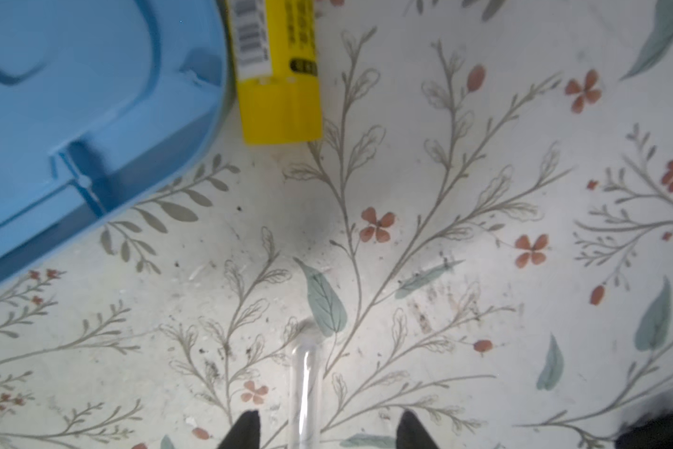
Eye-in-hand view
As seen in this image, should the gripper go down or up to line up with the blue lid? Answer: Up
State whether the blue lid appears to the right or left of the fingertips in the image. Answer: Left
